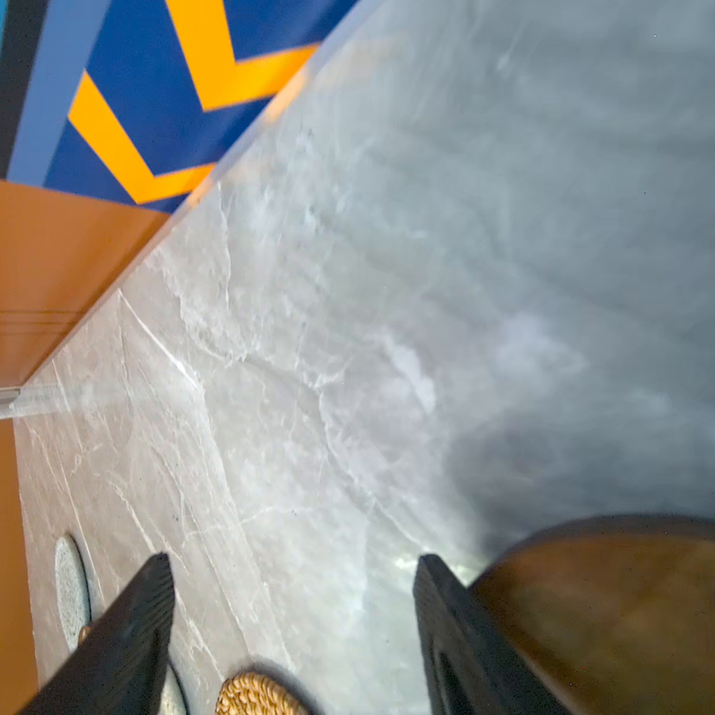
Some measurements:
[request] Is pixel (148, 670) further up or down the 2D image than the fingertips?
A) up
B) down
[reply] B)
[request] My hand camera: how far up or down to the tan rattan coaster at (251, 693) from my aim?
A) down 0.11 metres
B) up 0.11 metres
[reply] A)
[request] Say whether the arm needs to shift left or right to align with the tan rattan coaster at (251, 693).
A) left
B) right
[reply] A)
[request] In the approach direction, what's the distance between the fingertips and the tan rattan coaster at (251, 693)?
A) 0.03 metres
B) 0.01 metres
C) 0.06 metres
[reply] A)
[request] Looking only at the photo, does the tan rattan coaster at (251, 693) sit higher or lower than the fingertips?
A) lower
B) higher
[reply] A)
